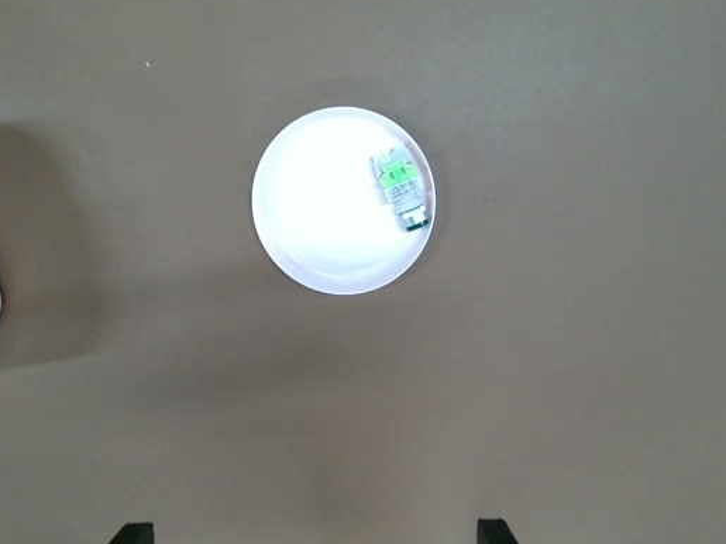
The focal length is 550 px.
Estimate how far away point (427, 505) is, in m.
0.657
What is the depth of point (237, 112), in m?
0.541
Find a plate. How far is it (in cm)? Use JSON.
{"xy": [316, 203], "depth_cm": 55.8}
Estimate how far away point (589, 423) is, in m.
0.616
